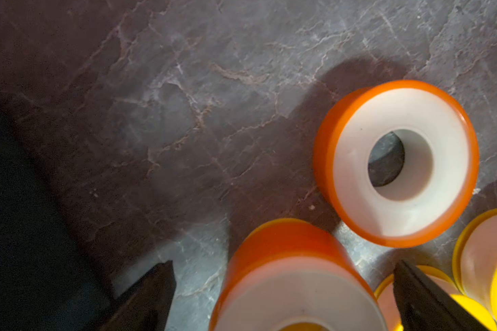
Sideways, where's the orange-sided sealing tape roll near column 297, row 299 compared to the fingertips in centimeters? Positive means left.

-0.5

